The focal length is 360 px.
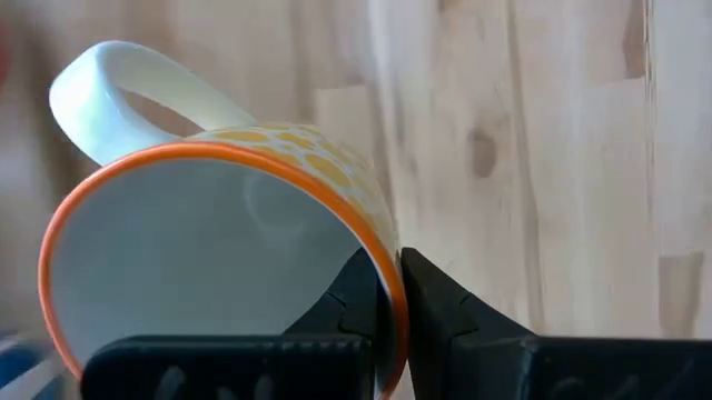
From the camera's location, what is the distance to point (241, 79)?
24.4 cm

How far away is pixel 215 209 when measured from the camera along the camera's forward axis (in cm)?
12.1

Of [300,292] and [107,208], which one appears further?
[300,292]

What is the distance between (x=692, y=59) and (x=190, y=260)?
12.68 inches

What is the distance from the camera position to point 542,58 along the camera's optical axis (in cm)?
23.9

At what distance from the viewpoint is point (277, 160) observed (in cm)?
7.4

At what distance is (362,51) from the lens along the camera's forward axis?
240 millimetres

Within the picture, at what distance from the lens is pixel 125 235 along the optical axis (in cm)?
10.0

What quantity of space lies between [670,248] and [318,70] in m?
0.278

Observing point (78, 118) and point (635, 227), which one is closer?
point (78, 118)

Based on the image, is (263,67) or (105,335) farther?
(263,67)

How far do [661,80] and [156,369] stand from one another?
1.044 feet

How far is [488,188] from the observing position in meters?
0.251

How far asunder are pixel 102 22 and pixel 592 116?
0.337 meters

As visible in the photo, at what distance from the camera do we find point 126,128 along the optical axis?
0.095m

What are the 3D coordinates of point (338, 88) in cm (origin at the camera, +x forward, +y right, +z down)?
(24.4, -1.3, -7.8)

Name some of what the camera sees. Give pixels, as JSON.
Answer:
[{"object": "handle", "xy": [122, 82]}]

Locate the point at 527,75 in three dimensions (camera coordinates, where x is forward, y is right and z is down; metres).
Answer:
(0.240, 0.114, -0.086)
